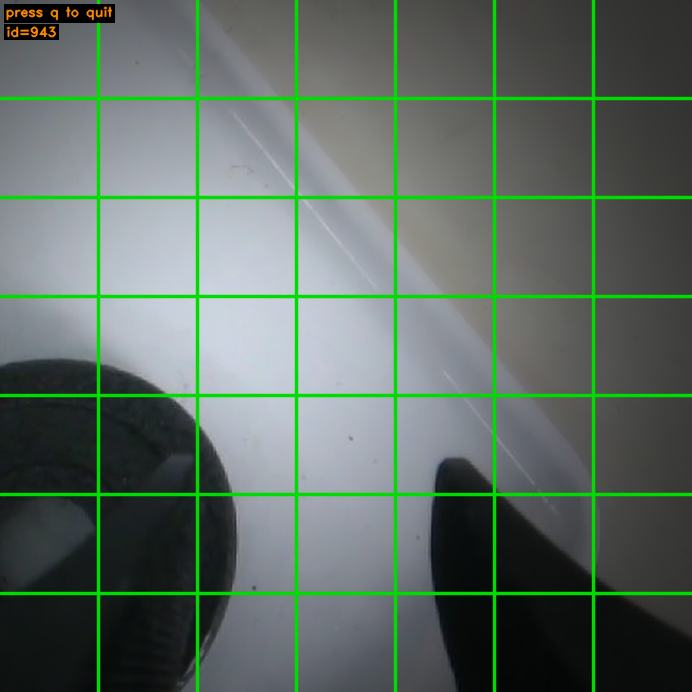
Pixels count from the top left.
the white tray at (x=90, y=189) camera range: 21.3 centimeters
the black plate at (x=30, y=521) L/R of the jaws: Left
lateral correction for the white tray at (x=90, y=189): Left
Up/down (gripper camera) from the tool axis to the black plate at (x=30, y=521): Down
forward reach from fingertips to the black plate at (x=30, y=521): 5.1 centimeters
